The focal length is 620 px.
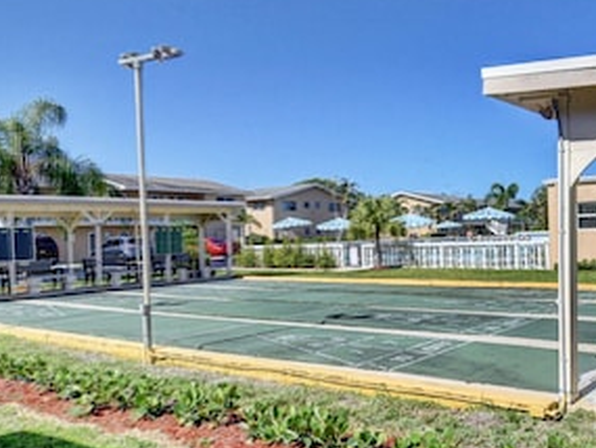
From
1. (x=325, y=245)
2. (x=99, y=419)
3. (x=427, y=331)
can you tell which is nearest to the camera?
(x=99, y=419)

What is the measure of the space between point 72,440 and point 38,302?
49.7 ft

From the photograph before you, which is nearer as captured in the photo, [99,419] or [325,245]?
[99,419]

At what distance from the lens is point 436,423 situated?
224 inches

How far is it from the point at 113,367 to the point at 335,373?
359cm

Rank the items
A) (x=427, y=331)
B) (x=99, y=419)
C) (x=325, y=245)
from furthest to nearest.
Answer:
1. (x=325, y=245)
2. (x=427, y=331)
3. (x=99, y=419)

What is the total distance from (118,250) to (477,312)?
92.2 ft

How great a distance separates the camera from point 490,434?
5.27 m

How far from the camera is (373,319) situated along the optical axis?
12.7 meters

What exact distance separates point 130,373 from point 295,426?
4.14 meters

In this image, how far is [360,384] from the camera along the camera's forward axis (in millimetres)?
7151

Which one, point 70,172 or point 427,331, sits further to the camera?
point 70,172

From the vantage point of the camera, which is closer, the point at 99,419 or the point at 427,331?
the point at 99,419

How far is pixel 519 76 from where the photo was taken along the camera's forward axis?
5.50 m

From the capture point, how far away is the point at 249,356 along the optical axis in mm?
9403

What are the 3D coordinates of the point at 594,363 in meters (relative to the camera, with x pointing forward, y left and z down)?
(7.37, -3.83, 1.80)

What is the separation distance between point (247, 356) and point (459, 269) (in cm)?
1742

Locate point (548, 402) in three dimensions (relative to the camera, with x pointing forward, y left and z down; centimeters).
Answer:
(565, -245, 175)

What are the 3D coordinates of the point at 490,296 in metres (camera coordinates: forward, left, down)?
(15.52, -5.05, 1.89)

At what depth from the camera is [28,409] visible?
758cm

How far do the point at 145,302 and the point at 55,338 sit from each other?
327 cm

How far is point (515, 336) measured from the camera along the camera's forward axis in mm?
9733

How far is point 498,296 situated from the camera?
15.4m
